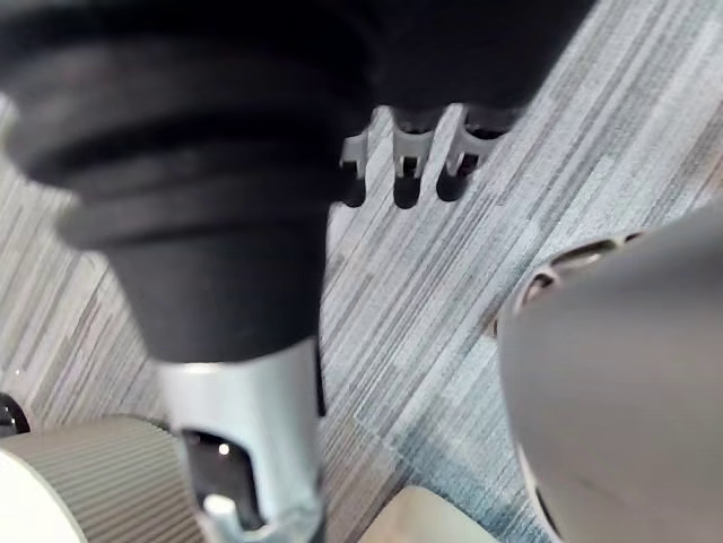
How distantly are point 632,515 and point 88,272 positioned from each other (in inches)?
43.69

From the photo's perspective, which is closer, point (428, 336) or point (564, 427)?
point (564, 427)

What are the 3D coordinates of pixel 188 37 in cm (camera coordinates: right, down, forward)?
(-1.8, -2.7, 3.7)

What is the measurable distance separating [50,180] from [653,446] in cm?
20.5

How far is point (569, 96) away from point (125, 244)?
2.215ft

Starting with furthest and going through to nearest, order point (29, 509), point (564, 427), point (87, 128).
point (29, 509) > point (564, 427) > point (87, 128)

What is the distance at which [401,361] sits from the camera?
57.9cm

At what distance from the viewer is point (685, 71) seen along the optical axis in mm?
480

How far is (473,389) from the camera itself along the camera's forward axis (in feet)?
1.756

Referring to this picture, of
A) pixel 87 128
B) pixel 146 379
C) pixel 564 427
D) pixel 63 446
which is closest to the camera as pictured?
pixel 87 128

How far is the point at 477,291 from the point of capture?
54.8 centimetres

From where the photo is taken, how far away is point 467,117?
0.363 feet

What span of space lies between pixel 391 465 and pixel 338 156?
61.1 cm

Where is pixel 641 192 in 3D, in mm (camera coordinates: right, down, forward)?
(416, -131, 486)

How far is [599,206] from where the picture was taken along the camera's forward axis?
502 mm

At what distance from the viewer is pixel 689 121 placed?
1.553ft

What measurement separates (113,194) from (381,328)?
1.864 feet

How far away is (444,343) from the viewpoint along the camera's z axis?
558 millimetres

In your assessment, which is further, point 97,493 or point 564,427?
point 97,493

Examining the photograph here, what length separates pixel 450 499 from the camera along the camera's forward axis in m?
0.530

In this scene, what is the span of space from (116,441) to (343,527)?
0.451 m

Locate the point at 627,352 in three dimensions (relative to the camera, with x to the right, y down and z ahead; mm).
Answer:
(126, 31, 155)
